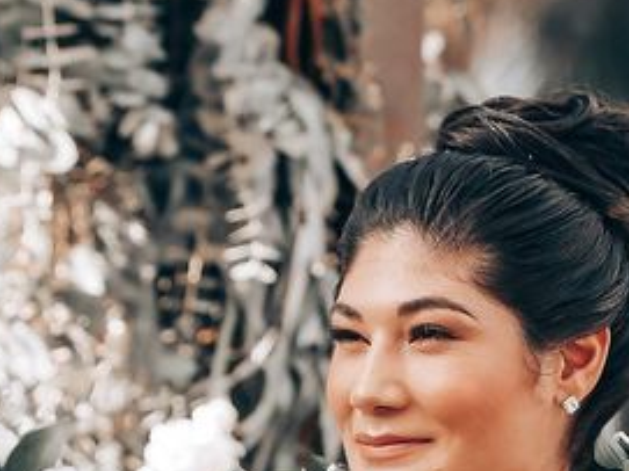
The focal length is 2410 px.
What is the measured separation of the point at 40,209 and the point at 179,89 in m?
0.27

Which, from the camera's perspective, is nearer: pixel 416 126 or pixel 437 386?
pixel 437 386

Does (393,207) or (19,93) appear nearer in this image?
(393,207)

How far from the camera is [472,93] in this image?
145 inches

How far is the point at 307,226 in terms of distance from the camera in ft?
11.1

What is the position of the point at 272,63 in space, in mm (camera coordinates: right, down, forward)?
(-58, -241, 3385)

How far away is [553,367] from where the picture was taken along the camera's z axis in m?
2.62

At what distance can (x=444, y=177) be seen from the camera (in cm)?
267

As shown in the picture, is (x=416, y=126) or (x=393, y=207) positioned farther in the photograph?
(x=416, y=126)

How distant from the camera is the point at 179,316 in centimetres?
349

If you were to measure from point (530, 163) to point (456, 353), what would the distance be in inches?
9.5

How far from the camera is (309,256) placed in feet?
11.1

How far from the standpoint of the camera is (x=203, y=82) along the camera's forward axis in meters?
3.44

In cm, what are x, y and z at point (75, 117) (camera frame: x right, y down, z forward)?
(-34, -17, 342)

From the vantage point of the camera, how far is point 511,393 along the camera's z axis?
259 cm

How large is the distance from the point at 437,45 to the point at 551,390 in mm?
1139

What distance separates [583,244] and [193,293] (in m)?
0.96

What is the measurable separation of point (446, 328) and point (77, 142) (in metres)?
1.04

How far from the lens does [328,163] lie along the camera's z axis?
3368 millimetres

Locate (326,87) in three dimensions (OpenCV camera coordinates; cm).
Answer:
(2, -21, 347)

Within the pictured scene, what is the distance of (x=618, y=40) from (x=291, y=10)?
1418 centimetres
